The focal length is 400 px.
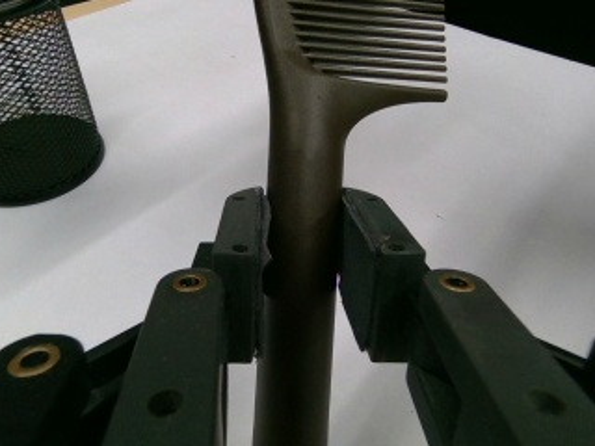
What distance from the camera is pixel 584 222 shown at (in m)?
0.244

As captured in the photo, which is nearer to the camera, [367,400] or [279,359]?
[279,359]

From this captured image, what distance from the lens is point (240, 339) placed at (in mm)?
76

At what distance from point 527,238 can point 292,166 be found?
0.629 ft

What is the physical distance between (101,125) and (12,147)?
0.082 meters

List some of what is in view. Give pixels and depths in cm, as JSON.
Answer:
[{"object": "handle", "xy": [304, 140], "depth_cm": 8.9}]

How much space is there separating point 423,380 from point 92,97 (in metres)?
0.302

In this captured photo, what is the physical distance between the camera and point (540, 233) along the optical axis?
0.235 meters

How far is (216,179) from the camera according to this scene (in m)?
0.240

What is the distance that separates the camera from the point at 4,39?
15.9 cm

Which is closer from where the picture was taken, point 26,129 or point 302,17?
point 302,17

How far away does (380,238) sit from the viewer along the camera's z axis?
0.081 m

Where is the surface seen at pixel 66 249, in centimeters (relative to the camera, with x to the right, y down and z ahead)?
(-11.6, 1.4, 19.4)

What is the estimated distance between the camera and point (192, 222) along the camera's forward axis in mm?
214

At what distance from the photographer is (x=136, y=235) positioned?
204mm

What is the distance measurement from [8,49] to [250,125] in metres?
0.148

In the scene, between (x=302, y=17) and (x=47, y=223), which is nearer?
(x=302, y=17)

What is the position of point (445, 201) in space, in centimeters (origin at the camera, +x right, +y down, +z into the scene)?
(8.8, -1.3, 24.5)
